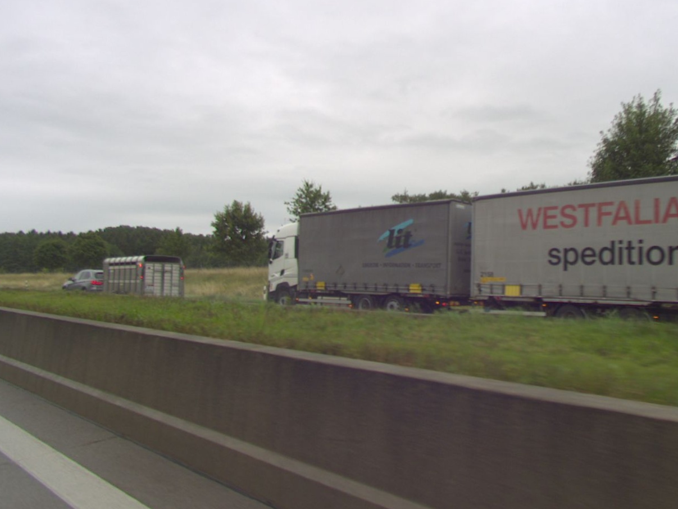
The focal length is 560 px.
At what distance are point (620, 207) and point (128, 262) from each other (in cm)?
2156

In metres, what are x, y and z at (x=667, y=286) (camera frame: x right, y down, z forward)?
(7.98, 0.75, 12.84)

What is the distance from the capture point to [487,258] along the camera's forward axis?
16.6 metres

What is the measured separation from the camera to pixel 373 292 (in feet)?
68.9

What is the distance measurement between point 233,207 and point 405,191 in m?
30.9

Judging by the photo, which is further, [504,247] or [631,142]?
[631,142]

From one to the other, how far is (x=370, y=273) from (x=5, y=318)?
43.2 ft

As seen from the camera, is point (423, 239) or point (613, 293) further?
point (423, 239)

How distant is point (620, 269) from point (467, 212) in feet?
16.8

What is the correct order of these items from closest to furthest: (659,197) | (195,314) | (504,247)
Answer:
(195,314)
(659,197)
(504,247)

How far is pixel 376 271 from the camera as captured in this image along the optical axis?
66.0 feet

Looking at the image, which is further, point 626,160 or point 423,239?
point 626,160

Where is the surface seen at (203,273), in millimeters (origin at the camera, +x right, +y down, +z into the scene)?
(-5854, 785, 25338)

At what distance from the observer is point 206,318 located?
7.86 meters

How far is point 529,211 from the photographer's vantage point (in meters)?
17.4

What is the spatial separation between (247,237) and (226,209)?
4.96 meters

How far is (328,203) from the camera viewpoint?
62.3m

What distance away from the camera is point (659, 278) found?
1299 cm

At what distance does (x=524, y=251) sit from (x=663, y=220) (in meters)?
4.77

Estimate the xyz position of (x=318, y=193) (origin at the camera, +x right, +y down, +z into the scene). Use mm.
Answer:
(-2066, -6386, 60958)

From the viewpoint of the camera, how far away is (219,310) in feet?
27.2

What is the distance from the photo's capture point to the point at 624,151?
37.2 m

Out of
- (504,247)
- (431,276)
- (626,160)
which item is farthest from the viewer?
(626,160)
